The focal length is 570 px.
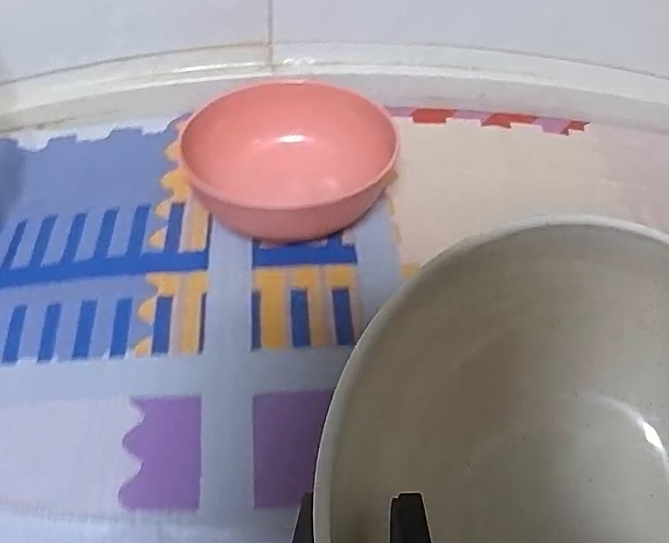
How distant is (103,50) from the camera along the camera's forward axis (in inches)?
14.51

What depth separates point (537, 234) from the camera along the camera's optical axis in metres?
0.126

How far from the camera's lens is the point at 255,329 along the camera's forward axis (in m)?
0.295

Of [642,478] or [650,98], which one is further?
[650,98]

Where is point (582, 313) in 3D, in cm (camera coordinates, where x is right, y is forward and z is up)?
(6.4, 13.6, -0.9)

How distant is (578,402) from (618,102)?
14.86 inches

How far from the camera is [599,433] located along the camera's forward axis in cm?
13.5

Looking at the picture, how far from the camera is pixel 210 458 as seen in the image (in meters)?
0.247

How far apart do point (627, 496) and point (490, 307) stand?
64 mm

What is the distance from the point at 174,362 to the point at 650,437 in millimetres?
225

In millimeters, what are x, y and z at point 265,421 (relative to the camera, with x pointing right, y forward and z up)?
(-33, 261, -70)

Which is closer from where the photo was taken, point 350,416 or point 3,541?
point 350,416

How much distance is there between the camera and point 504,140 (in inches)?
15.90

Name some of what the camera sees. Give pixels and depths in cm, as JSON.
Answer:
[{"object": "pink bowl", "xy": [289, 170], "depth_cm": 36.4}, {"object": "large cream bowl", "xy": [575, 442], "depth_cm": 13.4}]

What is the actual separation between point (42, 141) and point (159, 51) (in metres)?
0.110

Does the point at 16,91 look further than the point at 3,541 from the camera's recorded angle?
Yes

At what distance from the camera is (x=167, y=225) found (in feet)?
1.129

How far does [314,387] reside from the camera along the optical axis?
274 mm
